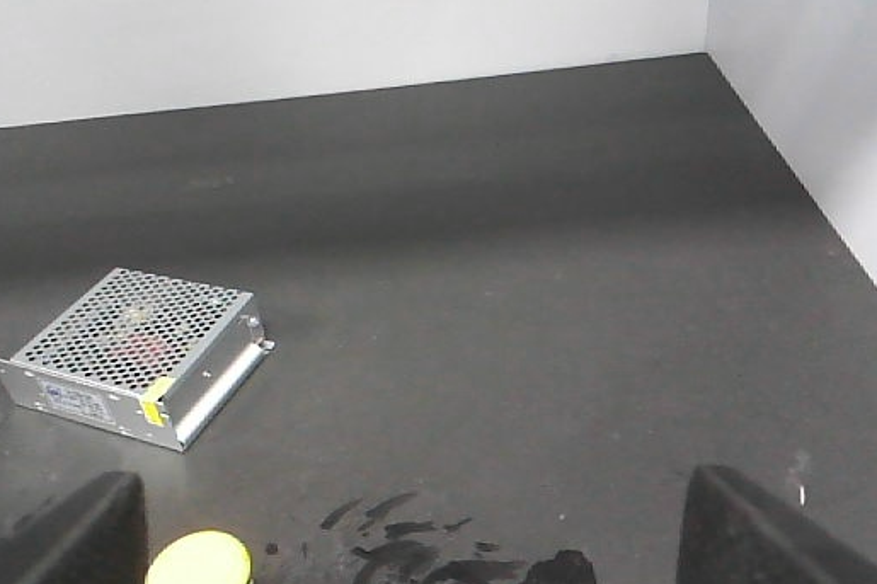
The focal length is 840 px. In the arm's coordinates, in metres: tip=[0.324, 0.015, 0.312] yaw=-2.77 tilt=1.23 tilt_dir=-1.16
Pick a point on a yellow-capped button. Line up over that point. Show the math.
Yellow-capped button: at (200, 576)
Where the gripper would land: below the picture
Gap right in the picture: about -0.096 m
Gap up in the picture: about 0.104 m
Picture right, in the arm's axes = (cos(yaw), sin(yaw)) = (cos(-2.77), sin(-2.77)) = (-0.932, -0.363)
Picture up, in the arm's axes = (-sin(yaw), cos(yaw)) = (0.363, -0.932)
Move = gap right * picture right + gap up * picture up = -0.096 * (-0.932, -0.363) + 0.104 * (0.363, -0.932) = (0.127, -0.062) m
Target = tip + move = (0.324, 0.015) + (0.127, -0.062) = (0.451, -0.047) m
Length of the move = sqrt(0.127^2 + (-0.062)^2) = 0.141 m
Lined up before moving (within 0.02 m)? 0.141 >= 0.02, so no
